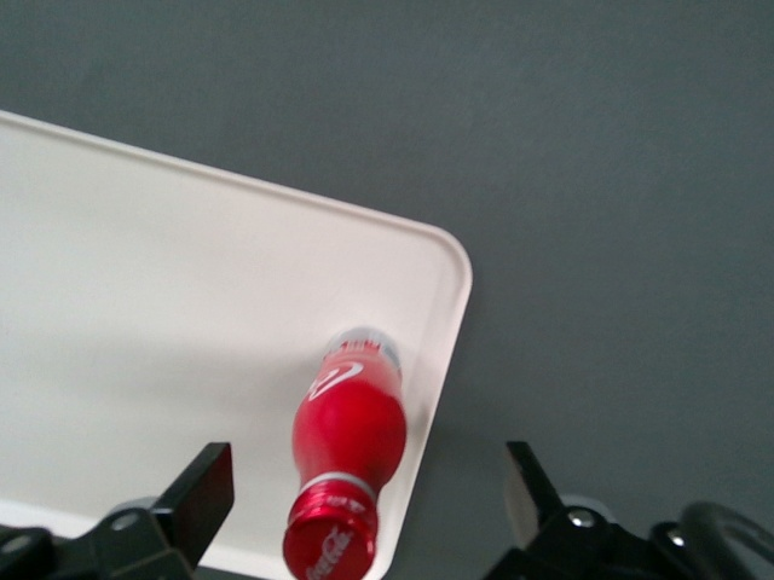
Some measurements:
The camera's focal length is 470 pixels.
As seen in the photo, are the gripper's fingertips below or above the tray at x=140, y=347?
Below
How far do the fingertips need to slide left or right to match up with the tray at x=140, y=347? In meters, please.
0.146 m left
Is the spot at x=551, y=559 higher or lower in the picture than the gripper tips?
Lower
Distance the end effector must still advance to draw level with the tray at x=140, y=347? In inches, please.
About 5.2 in
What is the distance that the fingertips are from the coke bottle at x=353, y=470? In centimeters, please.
About 0.9 cm
